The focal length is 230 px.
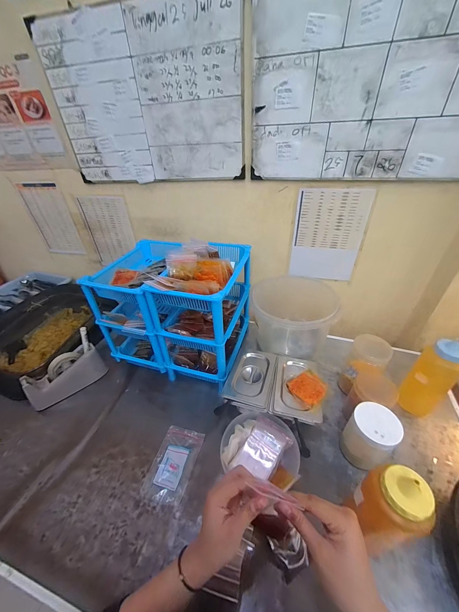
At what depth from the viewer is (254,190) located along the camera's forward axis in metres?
0.731

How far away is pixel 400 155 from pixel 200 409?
833mm

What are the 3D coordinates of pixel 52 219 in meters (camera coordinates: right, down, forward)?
(-0.731, -0.360, 0.971)

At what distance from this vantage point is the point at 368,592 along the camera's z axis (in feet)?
0.728

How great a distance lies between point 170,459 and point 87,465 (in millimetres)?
192

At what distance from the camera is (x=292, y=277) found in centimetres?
84.5

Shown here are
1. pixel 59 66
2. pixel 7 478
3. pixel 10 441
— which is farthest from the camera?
pixel 59 66

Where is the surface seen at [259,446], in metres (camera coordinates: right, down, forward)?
(0.068, 0.318, 0.530)

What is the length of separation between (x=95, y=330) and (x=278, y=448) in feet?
2.360

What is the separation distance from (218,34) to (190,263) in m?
0.522

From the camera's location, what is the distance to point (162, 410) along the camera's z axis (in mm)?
653

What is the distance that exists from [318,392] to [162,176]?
0.795m

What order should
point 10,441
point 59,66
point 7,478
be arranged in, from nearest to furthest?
point 7,478
point 10,441
point 59,66

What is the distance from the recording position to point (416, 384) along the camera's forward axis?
0.588 m

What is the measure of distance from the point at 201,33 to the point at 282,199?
420mm

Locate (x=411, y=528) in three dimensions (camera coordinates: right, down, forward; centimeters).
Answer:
(24.7, 30.3, 31.9)

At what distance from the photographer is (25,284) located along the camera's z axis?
106.1cm

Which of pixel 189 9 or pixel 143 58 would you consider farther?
pixel 143 58

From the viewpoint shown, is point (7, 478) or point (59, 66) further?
point (59, 66)

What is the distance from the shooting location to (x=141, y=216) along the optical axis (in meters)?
0.892

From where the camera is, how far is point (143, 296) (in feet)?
1.898

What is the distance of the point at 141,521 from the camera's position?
46.4cm

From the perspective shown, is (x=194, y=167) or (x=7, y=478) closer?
(x=7, y=478)
